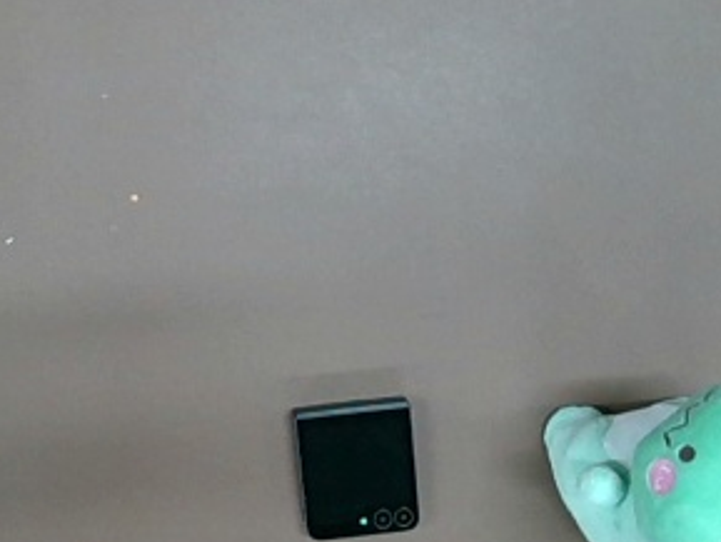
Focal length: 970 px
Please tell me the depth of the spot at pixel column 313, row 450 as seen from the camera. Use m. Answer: 0.591 metres
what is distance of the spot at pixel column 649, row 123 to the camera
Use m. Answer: 0.608 metres
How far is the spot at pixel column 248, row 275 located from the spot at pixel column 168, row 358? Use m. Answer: 0.071 metres
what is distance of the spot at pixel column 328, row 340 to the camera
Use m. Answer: 0.598 metres
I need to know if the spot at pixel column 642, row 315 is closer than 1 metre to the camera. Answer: yep
